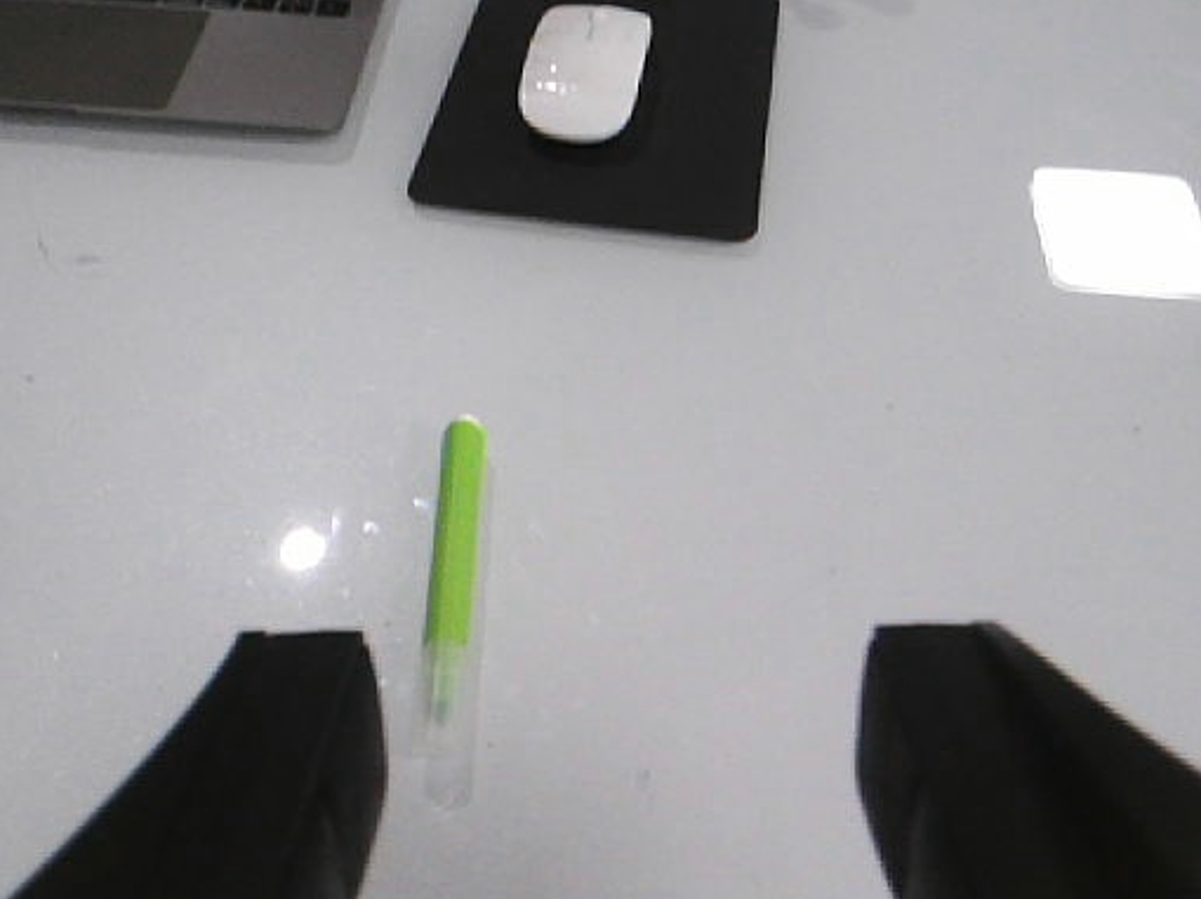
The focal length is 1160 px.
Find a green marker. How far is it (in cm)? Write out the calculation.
Location: (462, 476)
Edges: (444, 801), (460, 420)
Span in the image = sqrt((460 - 444)**2 + (801 - 420)**2) = 381 px
Actual span ~ 13.9 cm
Distance = focal length * actual span / span in the image = 1160 * 13.9 / 381 = 42.3 cm
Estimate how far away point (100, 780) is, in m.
0.369
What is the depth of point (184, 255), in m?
0.512
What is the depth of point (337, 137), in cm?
56.5
